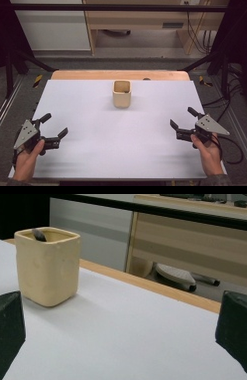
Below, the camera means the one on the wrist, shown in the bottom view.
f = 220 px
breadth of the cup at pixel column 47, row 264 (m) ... 0.097
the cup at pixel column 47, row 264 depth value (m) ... 0.306
